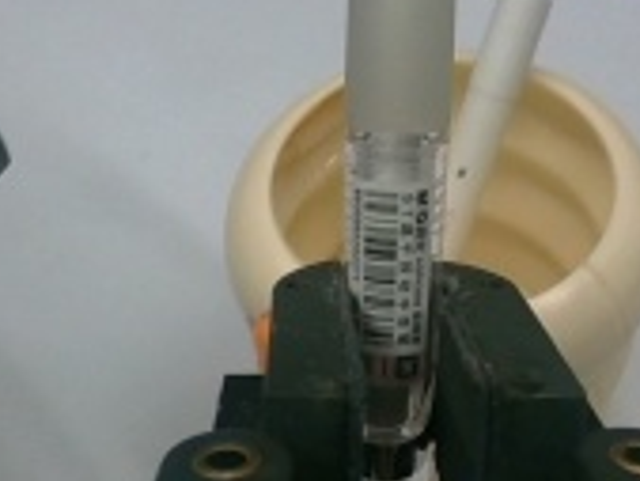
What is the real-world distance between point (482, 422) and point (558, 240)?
16.9cm

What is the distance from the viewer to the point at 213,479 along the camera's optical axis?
67 mm

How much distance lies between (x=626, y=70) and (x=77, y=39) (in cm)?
24.6

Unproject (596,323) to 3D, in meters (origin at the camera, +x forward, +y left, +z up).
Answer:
(0.168, -0.057, -0.017)

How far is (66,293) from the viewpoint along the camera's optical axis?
0.30 metres

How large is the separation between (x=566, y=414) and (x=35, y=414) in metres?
0.24

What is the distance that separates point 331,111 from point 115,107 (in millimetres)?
173

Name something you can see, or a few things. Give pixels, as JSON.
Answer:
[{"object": "clear barrel", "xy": [391, 293]}]

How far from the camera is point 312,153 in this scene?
21.6 cm

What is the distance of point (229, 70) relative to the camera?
14.47 inches

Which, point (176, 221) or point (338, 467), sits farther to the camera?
point (176, 221)

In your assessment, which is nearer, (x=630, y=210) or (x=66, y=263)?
(x=630, y=210)

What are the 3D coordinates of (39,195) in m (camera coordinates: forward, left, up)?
(0.334, 0.113, 0.018)

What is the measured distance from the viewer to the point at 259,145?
202 millimetres

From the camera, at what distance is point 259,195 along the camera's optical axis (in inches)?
7.51

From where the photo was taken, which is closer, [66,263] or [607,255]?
[607,255]

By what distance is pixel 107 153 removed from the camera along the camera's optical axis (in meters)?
0.34

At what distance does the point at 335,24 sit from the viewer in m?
0.38
